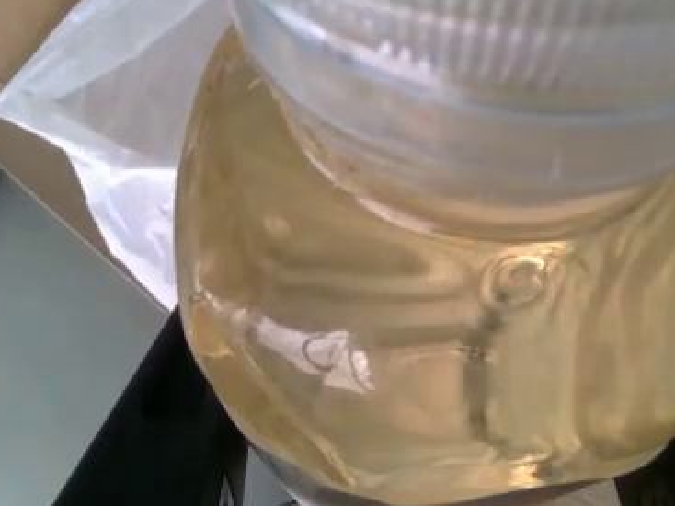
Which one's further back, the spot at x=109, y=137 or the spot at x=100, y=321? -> The spot at x=100, y=321 is further.
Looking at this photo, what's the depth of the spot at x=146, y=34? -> The depth is 31 cm.
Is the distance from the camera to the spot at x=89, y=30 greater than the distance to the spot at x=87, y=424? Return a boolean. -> false
